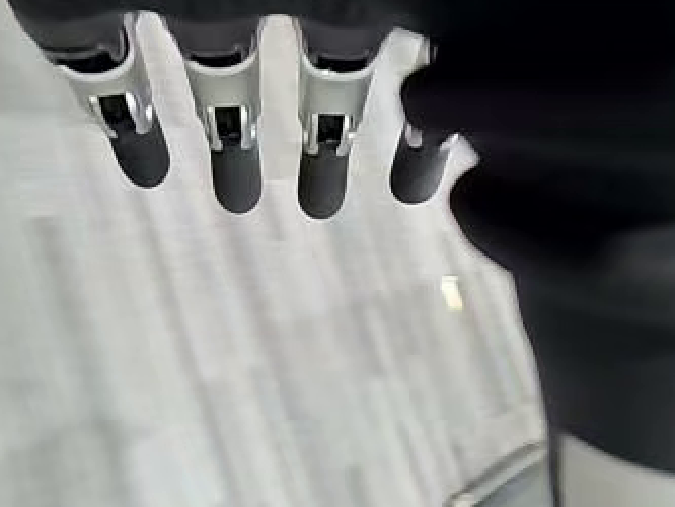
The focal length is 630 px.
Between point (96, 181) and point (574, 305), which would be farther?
point (96, 181)

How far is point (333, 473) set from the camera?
2.759 feet

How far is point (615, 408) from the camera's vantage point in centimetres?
7.8

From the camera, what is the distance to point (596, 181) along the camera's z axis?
0.064m

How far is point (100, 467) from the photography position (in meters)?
0.633

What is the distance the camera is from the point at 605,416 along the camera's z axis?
8.0 centimetres

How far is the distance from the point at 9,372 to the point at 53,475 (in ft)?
0.367

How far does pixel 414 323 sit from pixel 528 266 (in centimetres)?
96.4

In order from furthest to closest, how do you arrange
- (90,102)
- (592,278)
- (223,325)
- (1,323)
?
(223,325), (1,323), (90,102), (592,278)

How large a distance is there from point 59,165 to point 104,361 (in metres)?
0.221

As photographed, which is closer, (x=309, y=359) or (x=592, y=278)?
(x=592, y=278)

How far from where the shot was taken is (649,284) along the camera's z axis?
6.5cm

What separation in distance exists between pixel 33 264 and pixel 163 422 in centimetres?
22.3

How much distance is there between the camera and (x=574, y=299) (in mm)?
72

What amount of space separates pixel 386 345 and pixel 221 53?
85.9cm

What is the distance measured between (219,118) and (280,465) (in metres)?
0.698

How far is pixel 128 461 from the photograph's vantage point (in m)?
0.654

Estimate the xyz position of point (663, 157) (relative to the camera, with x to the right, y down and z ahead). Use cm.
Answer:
(2.9, -0.8, 5.9)

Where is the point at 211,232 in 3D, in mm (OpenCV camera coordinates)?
(-162, -26, 802)

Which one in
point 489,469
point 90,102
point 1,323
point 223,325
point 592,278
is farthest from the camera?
point 489,469

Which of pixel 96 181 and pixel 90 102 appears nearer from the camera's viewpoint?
pixel 90 102

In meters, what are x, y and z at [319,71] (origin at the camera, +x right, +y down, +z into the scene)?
(-0.004, -0.039, 0.139)

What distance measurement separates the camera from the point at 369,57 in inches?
5.25
